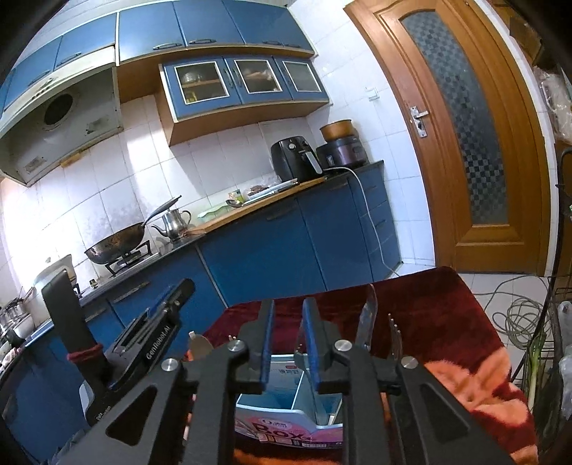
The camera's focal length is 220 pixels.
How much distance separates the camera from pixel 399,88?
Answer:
0.861 m
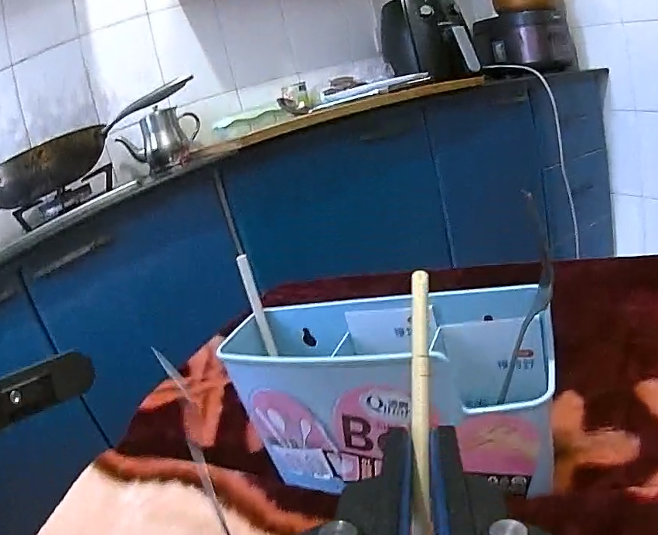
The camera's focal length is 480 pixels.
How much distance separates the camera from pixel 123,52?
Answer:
1.112 m
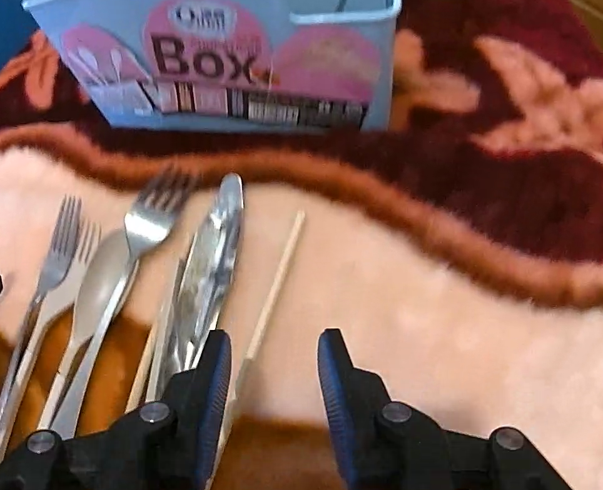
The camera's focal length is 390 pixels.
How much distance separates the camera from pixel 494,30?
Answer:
0.224 m
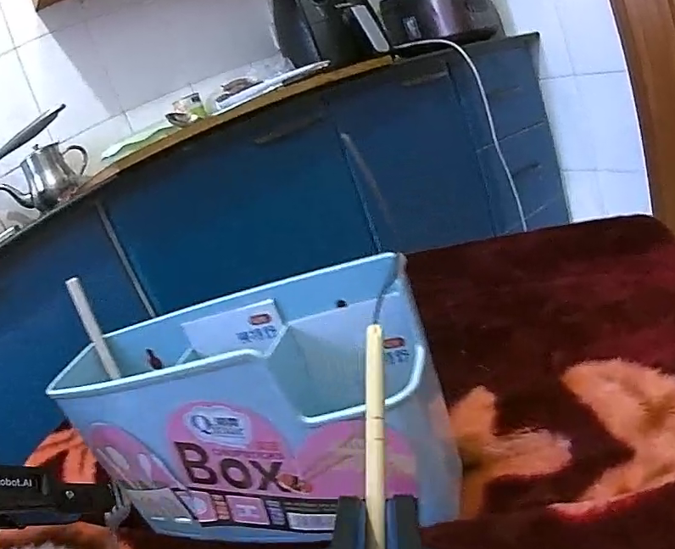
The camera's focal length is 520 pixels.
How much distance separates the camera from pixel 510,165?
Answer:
1.343 m
